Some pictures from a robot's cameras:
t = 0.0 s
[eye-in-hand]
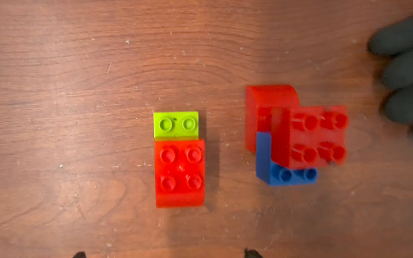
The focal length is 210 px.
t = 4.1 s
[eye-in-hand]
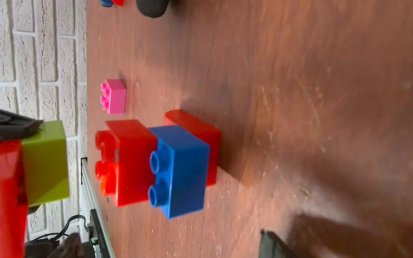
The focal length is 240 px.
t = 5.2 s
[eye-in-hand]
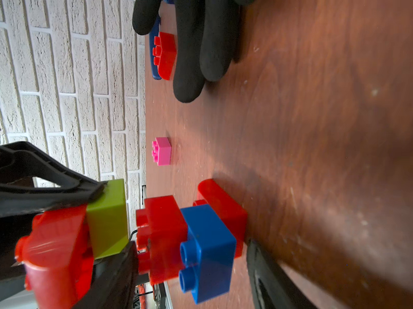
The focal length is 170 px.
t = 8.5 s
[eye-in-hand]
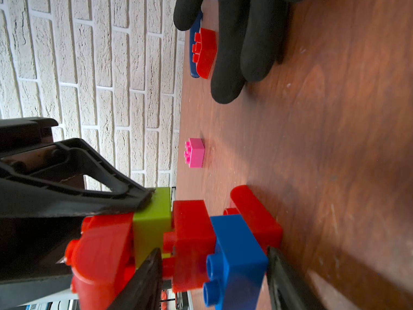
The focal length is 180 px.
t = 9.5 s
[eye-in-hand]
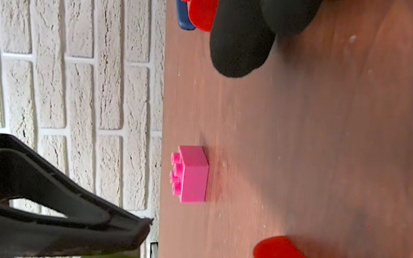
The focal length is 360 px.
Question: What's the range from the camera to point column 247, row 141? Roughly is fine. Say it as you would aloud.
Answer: Eighteen centimetres.

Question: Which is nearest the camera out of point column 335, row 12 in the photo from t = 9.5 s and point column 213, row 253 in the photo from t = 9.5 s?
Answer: Point column 335, row 12 in the photo from t = 9.5 s.

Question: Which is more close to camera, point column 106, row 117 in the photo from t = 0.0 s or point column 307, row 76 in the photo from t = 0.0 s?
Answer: Point column 106, row 117 in the photo from t = 0.0 s.

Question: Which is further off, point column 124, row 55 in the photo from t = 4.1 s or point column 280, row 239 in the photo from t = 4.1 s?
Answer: Point column 124, row 55 in the photo from t = 4.1 s.

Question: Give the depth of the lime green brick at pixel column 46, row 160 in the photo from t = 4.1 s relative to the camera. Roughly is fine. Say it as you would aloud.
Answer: Eleven centimetres.

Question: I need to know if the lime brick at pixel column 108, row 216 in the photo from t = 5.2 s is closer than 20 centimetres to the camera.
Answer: Yes.

